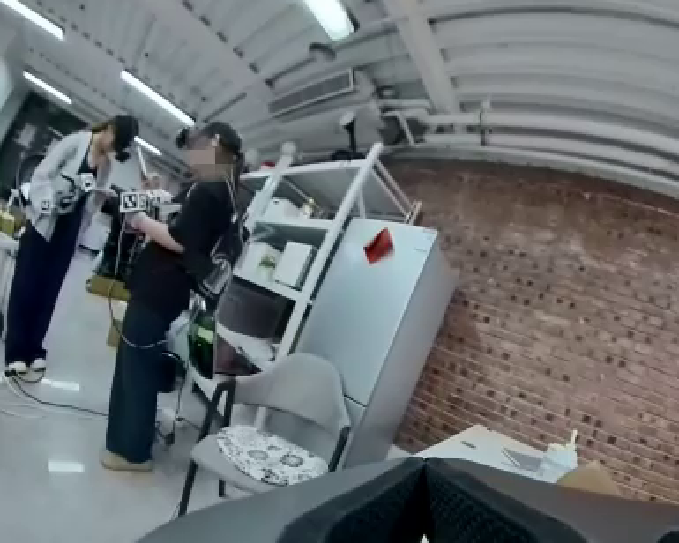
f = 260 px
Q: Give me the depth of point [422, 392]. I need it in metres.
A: 1.49 m.
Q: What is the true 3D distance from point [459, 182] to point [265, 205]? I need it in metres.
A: 1.51 m.
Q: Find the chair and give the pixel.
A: [260, 452]
